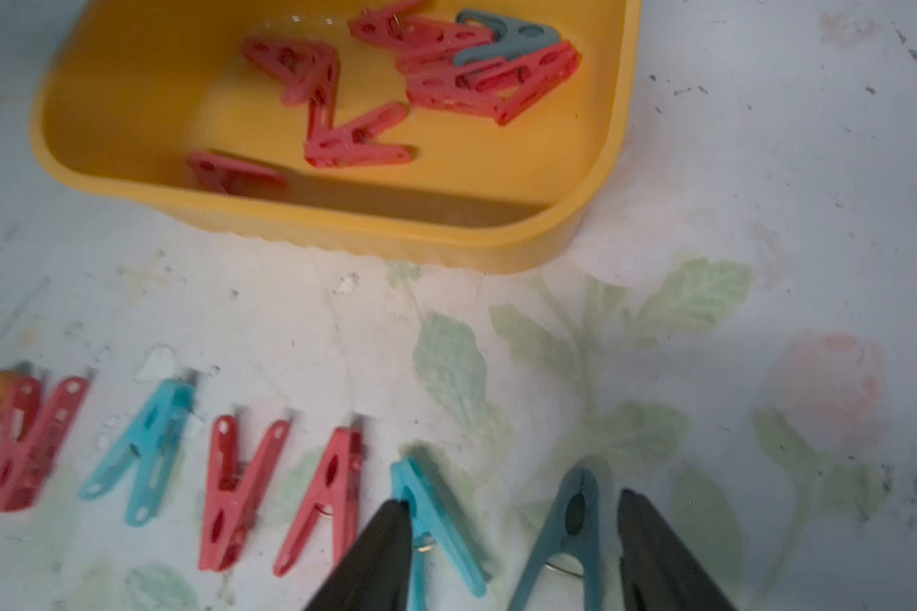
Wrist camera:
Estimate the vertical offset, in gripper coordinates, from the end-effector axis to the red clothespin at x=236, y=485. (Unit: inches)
Down: 2.7 inches.
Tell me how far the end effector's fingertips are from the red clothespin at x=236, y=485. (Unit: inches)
5.9 inches.
